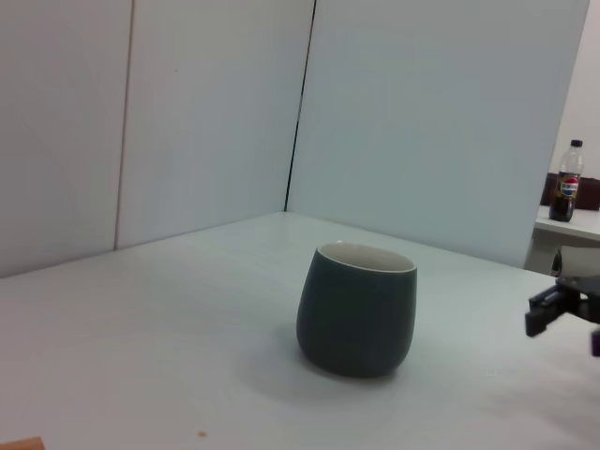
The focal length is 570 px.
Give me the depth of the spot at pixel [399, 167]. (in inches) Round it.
35
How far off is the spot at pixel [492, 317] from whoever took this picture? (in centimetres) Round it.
61
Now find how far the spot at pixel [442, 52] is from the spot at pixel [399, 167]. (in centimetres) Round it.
18
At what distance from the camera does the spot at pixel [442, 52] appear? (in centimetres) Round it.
84
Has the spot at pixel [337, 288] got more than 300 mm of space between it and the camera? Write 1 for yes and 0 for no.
1
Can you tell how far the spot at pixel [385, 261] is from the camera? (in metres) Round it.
0.47
